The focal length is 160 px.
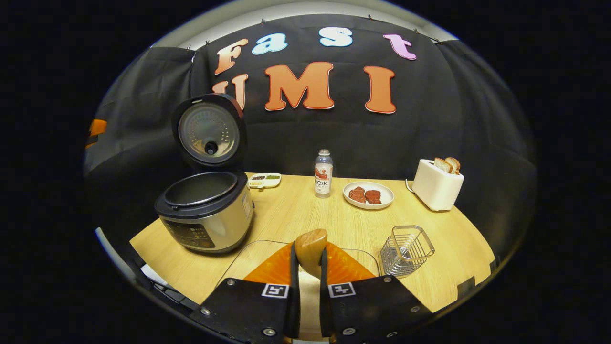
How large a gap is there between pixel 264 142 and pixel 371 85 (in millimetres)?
660

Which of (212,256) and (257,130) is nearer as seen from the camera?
(212,256)

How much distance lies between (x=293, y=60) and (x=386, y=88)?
498 mm

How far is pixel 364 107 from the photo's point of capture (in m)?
0.648

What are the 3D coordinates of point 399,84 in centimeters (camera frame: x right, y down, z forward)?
(47.0, -52.3, 54.3)

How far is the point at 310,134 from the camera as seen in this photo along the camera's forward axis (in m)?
0.756

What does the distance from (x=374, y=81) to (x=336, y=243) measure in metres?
0.794

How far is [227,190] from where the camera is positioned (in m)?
0.290

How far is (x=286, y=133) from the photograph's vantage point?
767mm

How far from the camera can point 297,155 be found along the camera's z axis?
32.06 inches

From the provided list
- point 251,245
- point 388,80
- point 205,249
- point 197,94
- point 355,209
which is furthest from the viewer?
point 197,94

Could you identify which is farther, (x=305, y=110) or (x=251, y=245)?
(x=305, y=110)

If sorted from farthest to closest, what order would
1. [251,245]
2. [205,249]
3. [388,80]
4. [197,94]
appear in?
[197,94] → [388,80] → [251,245] → [205,249]

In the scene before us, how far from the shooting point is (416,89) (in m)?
0.526

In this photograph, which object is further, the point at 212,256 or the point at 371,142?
the point at 371,142

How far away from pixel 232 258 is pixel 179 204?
17.9 cm

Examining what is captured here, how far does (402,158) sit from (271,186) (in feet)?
2.282

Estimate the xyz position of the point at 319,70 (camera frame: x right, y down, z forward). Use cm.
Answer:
(5.6, -58.8, 59.0)

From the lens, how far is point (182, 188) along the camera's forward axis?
29.0cm

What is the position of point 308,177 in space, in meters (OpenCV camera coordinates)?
(0.002, 0.017, 0.782)

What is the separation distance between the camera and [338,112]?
26.91 inches

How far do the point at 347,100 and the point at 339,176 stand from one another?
457mm

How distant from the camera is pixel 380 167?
29.90 inches
